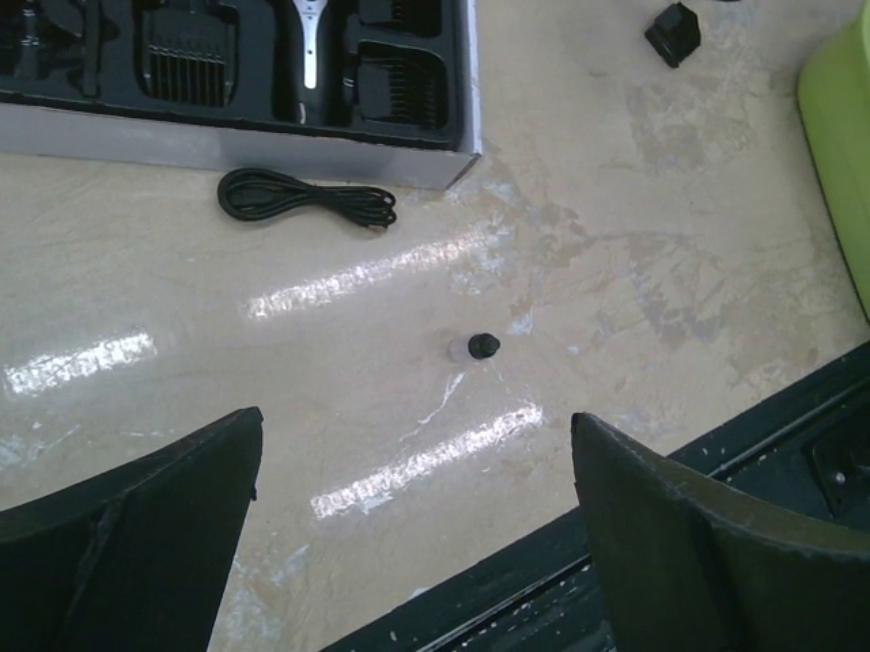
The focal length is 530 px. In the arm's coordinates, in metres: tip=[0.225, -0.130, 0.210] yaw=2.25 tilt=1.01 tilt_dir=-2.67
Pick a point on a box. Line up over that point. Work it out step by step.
Box: pixel (34, 129)
Spot straight below the gripper: (327, 409)
Error right in the image ≈ -0.160 m
Error up in the image ≈ 0.144 m
Image right, in the arm's axes = (cos(yaw), sin(yaw)) = (cos(2.25), sin(2.25)) = (-0.628, 0.778)
Image up, in the arm's axes = (-sin(yaw), cos(yaw)) = (-0.778, -0.628)
Move = error right · image right + error up · image up = -0.160 · (-0.628, 0.778) + 0.144 · (-0.778, -0.628) = (-0.012, -0.215) m
Goal = tip + move = (0.225, -0.130) + (-0.012, -0.215) = (0.213, -0.345) m
Length of the move = √((-0.012)² + (-0.215)²) = 0.215 m
Lined up before moving (within 0.02 m)? 0.215 ≥ 0.02, so no
